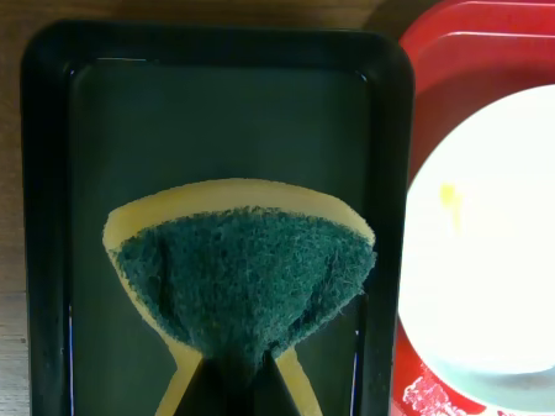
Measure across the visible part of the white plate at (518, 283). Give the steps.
Actual size ≈ 18.5 cm
Opposite edges: (517, 94), (517, 411)
Size in pixels = 411 - 94 = 317 px
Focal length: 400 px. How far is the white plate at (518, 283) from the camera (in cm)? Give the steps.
Distance = focal length · actual size / size in pixels = 400 · 18.5 / 317 = 23.3 cm
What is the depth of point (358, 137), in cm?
23.1
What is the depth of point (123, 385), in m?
0.24
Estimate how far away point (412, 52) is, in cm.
22.6
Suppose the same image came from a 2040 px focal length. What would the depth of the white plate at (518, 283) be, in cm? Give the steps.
Distance = focal length · actual size / size in pixels = 2040 · 18.5 / 317 = 119.1 cm
